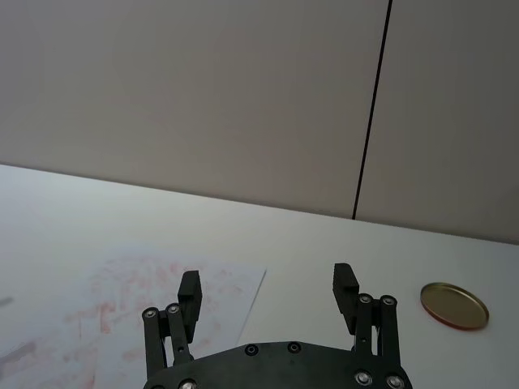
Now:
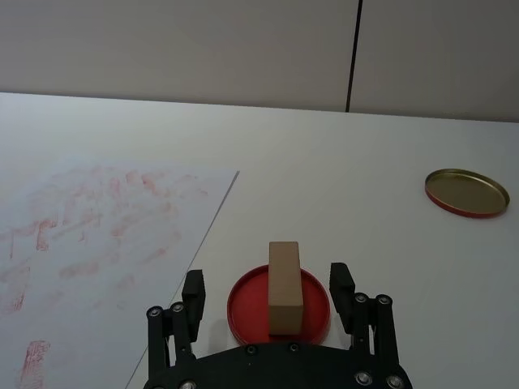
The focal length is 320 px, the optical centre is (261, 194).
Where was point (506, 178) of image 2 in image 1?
[486, 294]
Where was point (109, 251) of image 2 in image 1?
hidden
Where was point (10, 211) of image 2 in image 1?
[74, 292]
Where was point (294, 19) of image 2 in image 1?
[315, 146]
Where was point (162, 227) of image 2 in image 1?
[205, 319]
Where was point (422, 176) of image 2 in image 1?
[418, 287]
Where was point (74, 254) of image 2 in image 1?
[132, 339]
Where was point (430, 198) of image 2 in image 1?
[424, 308]
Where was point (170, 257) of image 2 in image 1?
[214, 348]
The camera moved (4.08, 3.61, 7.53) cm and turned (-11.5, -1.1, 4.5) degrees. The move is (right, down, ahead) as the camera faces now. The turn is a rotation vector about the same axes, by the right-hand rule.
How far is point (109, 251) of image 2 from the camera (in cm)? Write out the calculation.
Match in image 1: hidden, so can't triangulate
Depth by eye ≈ 25.2 cm
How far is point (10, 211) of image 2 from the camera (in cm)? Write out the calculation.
Match in image 1: (74, 292)
Lens distortion: small
Corrected for the turn = (74, 292) rotated by (11.5, 1.1, -4.5) degrees = (95, 238)
Disparity in x = 95 - 10 = 85 px
Pixels from centre = 95 - 261 = -166 px
Depth = (focal length * move right - pixels from centre * move ahead) / disparity = (320 * 4.08 - (-166) * 7.53) / 85 = (1305.6 - (-1249.98)) / 85 = 2555.58 / 85 = 30.1 cm
